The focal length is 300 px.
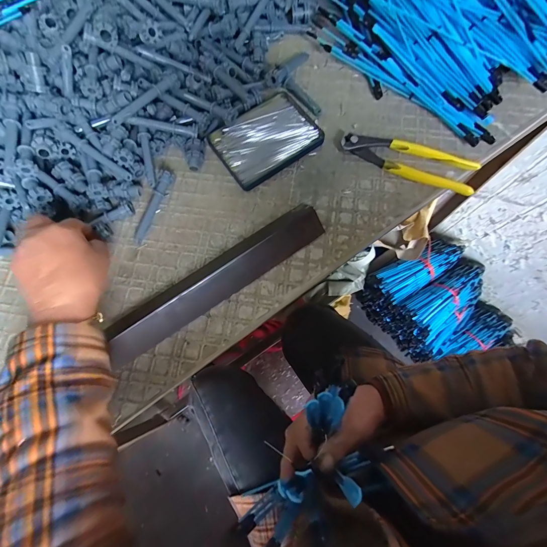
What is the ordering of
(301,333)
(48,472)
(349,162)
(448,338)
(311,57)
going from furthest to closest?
1. (448,338)
2. (301,333)
3. (311,57)
4. (349,162)
5. (48,472)

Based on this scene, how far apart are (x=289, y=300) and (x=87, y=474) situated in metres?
0.23

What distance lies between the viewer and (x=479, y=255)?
3.036ft

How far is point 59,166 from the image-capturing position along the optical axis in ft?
1.15

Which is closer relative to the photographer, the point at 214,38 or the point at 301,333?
the point at 214,38

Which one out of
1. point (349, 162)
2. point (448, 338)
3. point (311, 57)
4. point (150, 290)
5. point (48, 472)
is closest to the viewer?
point (48, 472)

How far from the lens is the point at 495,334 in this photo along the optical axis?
940 millimetres

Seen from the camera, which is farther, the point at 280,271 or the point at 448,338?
the point at 448,338

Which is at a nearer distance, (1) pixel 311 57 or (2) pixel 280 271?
(2) pixel 280 271

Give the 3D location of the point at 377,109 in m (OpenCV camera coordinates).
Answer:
(0.141, -0.223, 0.407)

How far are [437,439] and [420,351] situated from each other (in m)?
0.80

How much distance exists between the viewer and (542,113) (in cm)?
38.4

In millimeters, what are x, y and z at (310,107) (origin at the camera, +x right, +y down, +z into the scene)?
(51, -225, 406)

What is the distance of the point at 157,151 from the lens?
1.304 ft

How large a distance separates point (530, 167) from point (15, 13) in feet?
3.00

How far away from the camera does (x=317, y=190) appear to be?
375mm

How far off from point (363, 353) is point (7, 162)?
55.0 cm

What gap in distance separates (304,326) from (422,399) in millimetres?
327

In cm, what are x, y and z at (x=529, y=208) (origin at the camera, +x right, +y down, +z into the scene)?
(61.0, -15.5, 71.4)

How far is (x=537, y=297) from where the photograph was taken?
828mm

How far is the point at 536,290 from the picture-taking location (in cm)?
81.8

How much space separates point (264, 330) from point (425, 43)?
87.2 centimetres

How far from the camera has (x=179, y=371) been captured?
32.1 centimetres
